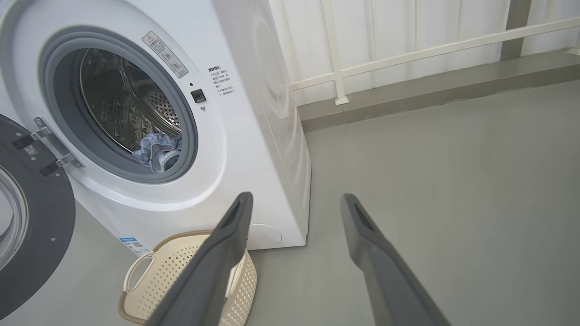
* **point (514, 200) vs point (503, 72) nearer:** Point (514, 200)
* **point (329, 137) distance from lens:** 1082 millimeters
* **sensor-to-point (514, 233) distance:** 454 millimeters
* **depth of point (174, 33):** 332 millimeters
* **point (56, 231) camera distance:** 476 millimeters
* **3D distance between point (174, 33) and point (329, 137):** 841 millimeters
